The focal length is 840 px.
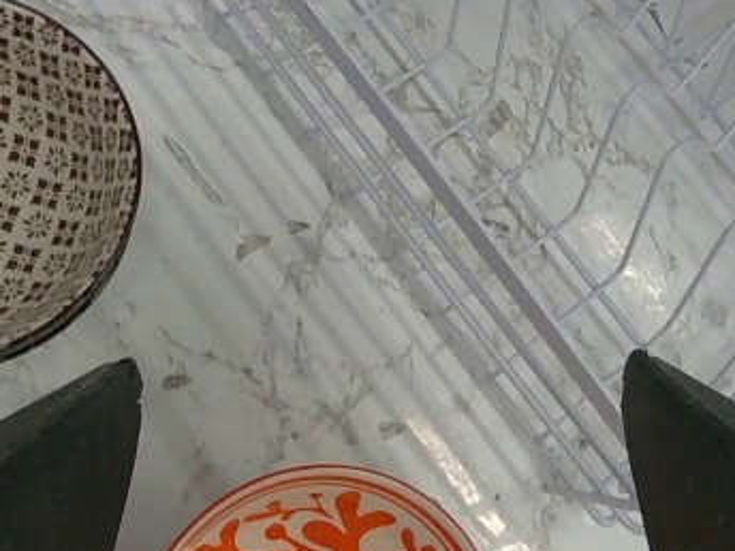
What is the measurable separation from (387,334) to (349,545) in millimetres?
87

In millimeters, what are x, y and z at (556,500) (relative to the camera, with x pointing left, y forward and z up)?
(-77, 339, -92)

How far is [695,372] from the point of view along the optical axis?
0.371 m

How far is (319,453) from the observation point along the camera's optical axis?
0.321 meters

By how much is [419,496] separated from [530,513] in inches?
3.42

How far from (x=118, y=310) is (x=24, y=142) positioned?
7.0 centimetres

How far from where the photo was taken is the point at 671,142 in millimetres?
403

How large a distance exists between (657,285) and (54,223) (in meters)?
0.257

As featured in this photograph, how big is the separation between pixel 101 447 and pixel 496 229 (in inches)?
10.26

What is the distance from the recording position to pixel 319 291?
33.9cm

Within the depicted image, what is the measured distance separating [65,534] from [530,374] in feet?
0.850

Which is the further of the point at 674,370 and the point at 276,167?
the point at 276,167

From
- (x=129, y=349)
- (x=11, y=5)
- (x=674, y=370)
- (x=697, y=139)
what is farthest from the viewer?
(x=697, y=139)

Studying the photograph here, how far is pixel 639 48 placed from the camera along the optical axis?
0.415m

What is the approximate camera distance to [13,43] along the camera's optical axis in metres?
0.266

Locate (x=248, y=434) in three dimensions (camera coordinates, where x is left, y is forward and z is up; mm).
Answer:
(45, 317, -60)

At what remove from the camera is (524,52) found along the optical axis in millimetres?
396

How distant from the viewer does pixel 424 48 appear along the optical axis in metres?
0.384

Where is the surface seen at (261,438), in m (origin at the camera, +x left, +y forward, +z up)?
(0.040, 0.318, -0.062)

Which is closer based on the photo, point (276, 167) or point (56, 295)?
point (56, 295)

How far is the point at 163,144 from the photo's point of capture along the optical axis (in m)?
0.340

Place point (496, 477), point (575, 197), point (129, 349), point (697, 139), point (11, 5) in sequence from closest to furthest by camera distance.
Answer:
point (11, 5)
point (129, 349)
point (496, 477)
point (575, 197)
point (697, 139)

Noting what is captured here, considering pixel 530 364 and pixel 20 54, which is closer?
pixel 20 54
